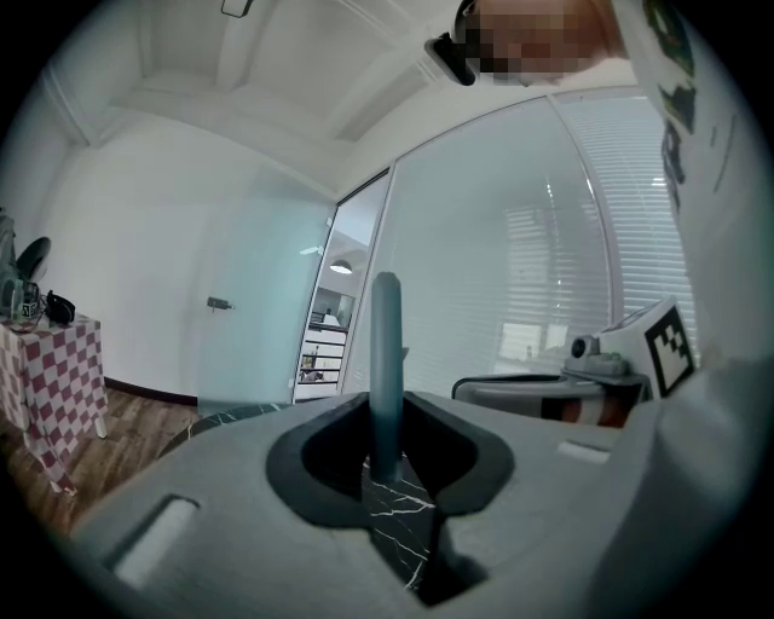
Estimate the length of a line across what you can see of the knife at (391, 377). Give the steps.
Actual span ~ 1.8 cm
Opposite edges: (370, 377), (403, 378)
Span in the image = sqrt((403 - 370)**2 + (378 - 377)**2) = 33 px
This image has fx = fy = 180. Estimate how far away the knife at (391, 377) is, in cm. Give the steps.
Distance = focal length * actual span / span in the image = 180 * 1.8 / 33 = 9.8 cm
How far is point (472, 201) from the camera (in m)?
0.72
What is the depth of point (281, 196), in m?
1.57
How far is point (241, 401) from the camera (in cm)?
137.6
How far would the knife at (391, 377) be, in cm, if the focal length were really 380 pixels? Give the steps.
Distance = focal length * actual span / span in the image = 380 * 1.8 / 33 = 20.7 cm
